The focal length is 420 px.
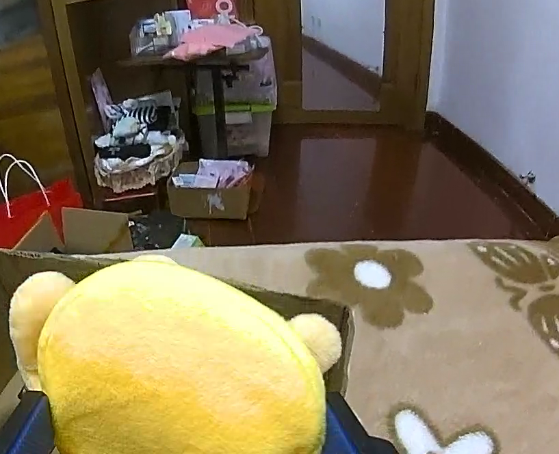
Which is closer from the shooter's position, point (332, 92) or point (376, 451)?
point (376, 451)

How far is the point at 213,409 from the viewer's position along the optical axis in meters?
0.09

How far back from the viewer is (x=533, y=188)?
4.546 feet

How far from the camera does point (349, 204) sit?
4.702 feet

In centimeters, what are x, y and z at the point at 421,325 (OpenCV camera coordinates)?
(12.0, 7.6, 33.0)

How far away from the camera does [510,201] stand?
4.916 ft

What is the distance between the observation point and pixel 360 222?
134.7cm

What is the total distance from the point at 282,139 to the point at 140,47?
837 mm

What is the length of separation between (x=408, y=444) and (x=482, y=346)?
115mm

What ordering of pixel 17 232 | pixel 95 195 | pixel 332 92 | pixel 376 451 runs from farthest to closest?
pixel 332 92 > pixel 95 195 > pixel 17 232 > pixel 376 451

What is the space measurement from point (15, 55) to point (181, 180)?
0.69 m

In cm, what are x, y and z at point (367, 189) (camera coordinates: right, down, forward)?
(32.6, -14.3, 153.0)

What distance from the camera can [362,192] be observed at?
1.51 meters

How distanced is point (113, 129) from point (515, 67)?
147.7 centimetres

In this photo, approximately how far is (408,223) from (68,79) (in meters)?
1.15

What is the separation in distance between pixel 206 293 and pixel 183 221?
102.5cm

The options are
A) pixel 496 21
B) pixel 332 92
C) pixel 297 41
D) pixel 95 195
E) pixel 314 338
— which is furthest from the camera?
pixel 332 92

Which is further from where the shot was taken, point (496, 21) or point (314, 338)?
point (496, 21)

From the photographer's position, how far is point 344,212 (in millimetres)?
1390

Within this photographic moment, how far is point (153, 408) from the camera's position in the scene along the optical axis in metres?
0.09

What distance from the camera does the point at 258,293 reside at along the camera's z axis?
0.682 feet

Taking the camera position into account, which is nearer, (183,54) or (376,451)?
(376,451)

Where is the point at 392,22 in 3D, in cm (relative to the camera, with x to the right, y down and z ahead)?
(56.0, -94.2, 175.2)
